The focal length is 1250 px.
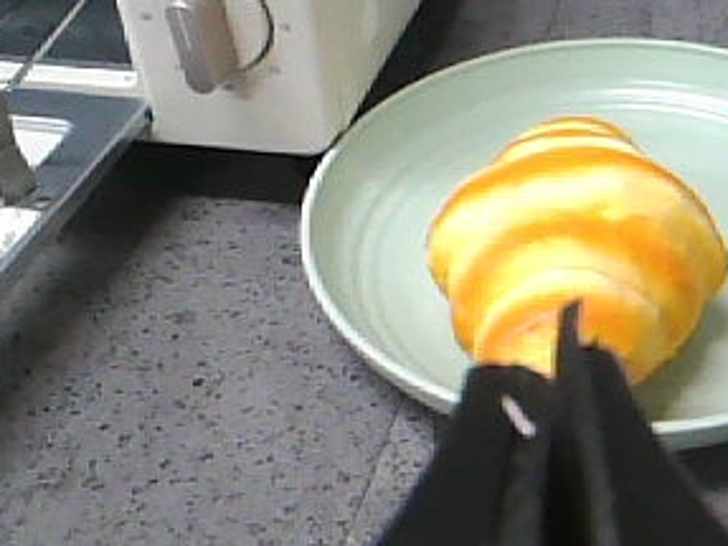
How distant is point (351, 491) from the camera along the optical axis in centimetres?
34.5

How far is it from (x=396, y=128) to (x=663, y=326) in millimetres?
146

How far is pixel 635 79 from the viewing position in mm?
451

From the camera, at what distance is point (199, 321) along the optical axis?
0.405 m

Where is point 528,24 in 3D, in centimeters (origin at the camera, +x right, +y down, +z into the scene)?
(7.0, -10.7, 52.9)

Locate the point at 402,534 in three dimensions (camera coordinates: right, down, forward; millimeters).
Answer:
(3, 17, 86)

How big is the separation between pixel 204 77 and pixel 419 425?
4.92 inches

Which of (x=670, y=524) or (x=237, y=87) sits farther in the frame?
(x=237, y=87)

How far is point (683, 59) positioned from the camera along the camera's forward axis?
44.7 cm

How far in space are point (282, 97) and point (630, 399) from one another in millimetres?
316

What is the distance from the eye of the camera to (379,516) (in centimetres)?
33.7

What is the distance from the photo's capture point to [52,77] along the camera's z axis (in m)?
0.451

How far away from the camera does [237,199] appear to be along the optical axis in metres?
0.453

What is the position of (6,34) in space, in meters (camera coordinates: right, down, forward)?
(-0.142, -0.096, 0.516)

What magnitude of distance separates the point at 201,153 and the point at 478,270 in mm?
180

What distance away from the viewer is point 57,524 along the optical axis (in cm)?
35.1

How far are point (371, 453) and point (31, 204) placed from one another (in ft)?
0.427

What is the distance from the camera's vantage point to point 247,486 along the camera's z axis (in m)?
0.351

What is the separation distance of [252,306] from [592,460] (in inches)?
12.56
